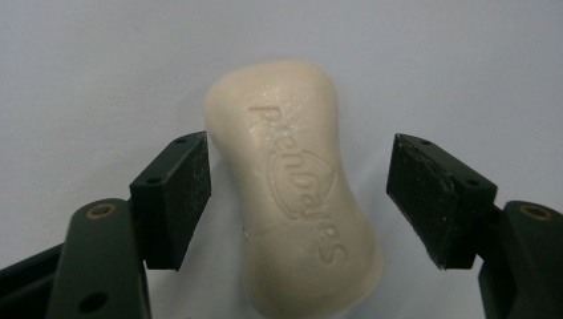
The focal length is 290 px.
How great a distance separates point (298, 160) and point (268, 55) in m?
0.064

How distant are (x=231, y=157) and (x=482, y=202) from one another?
0.075m

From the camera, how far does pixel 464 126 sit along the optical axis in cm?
14.3

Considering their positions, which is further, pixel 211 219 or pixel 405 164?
pixel 211 219

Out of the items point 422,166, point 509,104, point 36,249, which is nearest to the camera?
point 422,166

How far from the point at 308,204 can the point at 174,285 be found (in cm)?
6.6

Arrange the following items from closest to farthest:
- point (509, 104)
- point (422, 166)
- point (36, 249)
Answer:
point (422, 166), point (36, 249), point (509, 104)

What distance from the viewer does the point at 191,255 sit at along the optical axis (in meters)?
0.118

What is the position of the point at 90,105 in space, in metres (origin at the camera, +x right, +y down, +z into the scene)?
(-0.081, -0.023, 0.122)

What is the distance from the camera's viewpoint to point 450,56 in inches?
5.82

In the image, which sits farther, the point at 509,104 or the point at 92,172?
the point at 509,104

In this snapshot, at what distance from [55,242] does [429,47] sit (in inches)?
7.53

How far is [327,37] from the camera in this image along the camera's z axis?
0.460 ft

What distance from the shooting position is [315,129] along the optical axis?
9.9 cm

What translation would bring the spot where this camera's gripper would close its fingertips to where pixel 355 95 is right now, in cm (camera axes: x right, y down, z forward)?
(3.1, -2.6, 3.0)

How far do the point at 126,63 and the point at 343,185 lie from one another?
0.351 feet

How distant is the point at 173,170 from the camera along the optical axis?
2.98 inches

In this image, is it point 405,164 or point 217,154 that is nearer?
point 405,164

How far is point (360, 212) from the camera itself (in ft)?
0.335

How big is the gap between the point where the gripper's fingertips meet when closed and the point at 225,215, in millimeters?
43

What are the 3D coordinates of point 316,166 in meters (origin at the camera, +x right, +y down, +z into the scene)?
(0.012, 0.002, 0.097)

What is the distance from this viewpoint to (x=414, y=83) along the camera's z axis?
0.469 ft

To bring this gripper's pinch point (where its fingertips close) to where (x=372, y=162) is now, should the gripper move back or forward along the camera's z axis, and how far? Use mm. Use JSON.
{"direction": "forward", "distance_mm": 26}

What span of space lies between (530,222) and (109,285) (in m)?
0.087

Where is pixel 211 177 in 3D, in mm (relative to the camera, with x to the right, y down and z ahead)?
(-30, 8, 124)

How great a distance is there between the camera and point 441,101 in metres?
0.143

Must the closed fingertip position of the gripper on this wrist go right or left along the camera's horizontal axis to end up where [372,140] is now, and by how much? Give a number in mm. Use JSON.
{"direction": "right", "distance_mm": 38}
